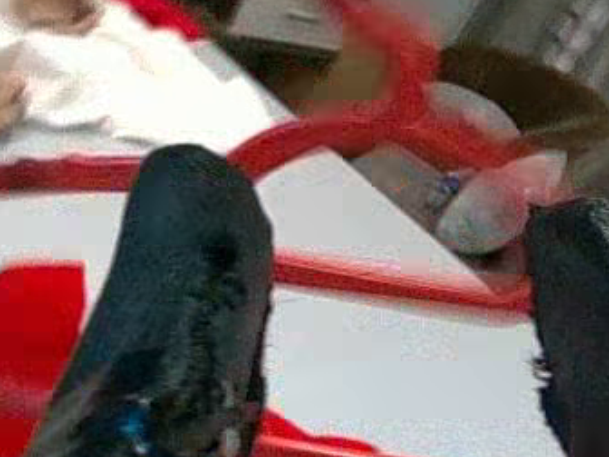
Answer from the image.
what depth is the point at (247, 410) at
0.072 m
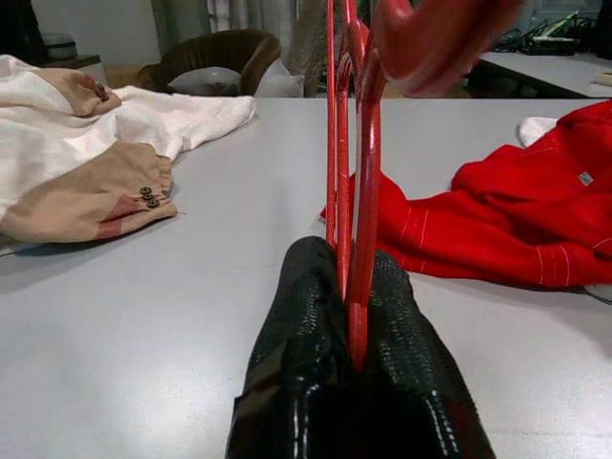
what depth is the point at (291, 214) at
0.321 m
